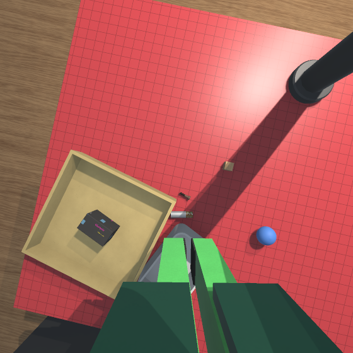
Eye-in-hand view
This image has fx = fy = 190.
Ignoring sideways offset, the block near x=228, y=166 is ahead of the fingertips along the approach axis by 28.9 centimeters.
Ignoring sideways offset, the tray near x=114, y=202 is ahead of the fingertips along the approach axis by 31.1 centimeters.
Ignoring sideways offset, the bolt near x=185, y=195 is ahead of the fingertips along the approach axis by 30.1 centimeters.
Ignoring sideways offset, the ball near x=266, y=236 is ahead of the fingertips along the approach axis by 26.5 centimeters.
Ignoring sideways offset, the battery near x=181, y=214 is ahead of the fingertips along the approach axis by 29.4 centimeters.
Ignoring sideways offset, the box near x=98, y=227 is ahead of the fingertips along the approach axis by 26.2 centimeters.
